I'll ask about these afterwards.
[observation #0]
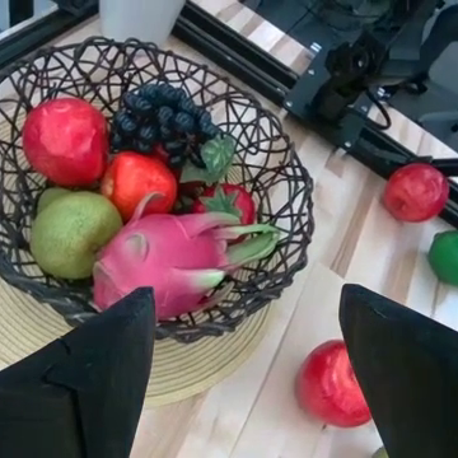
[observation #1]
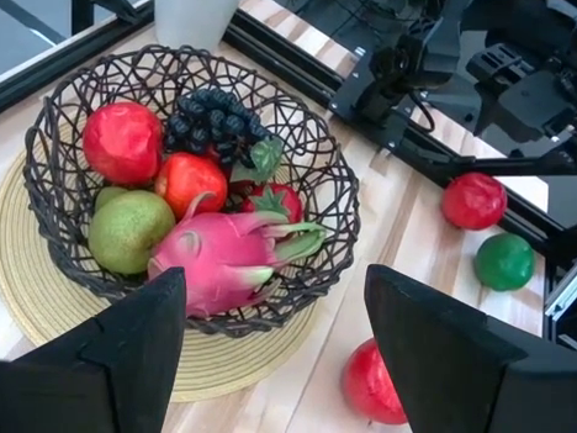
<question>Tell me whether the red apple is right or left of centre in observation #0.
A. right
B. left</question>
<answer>B</answer>
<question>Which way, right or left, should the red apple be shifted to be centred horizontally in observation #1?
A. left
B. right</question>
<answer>B</answer>
